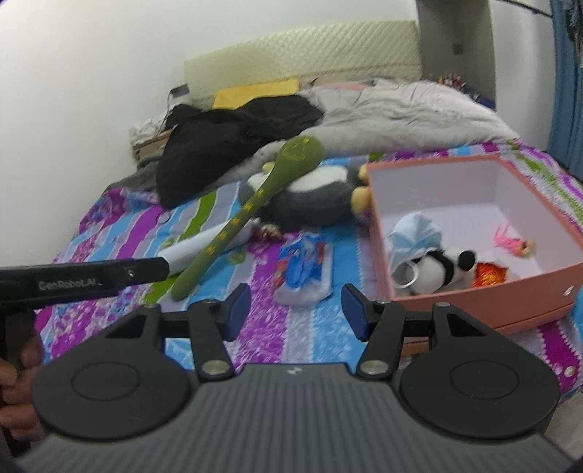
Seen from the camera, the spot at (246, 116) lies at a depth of 82.2 centimeters.
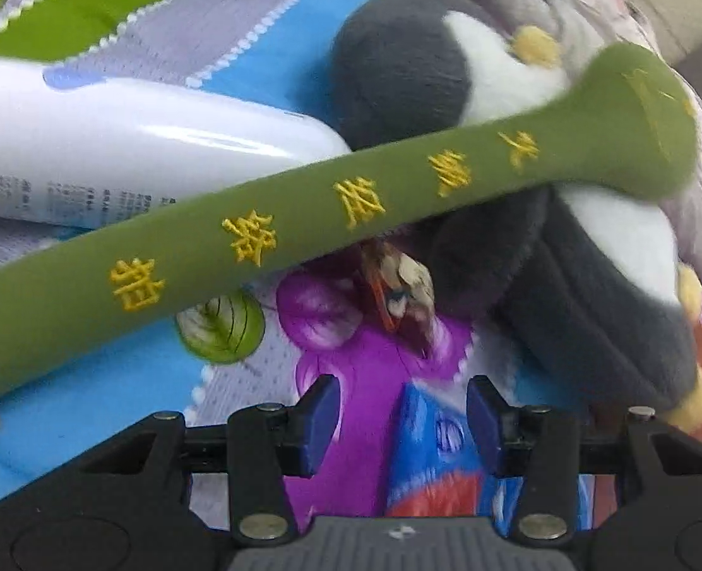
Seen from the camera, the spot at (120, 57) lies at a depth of 20.1 centimeters.
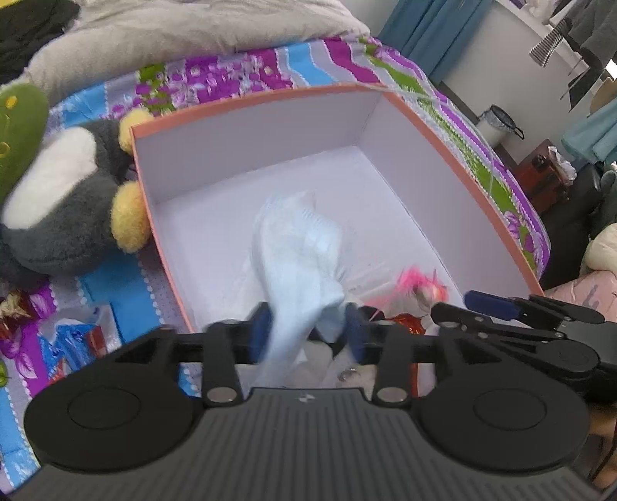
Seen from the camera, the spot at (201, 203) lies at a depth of 31.3 centimeters.
